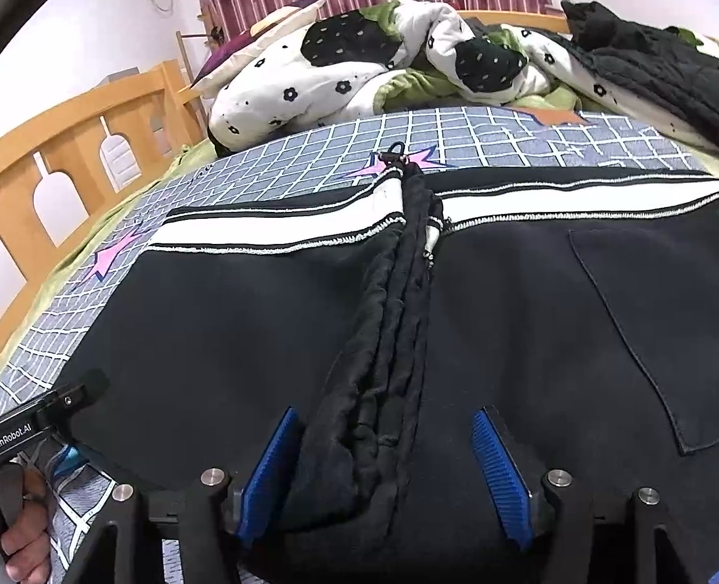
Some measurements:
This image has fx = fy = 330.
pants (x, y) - (218, 350)
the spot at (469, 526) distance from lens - 8.0 centimetres.
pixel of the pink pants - No pink pants visible.
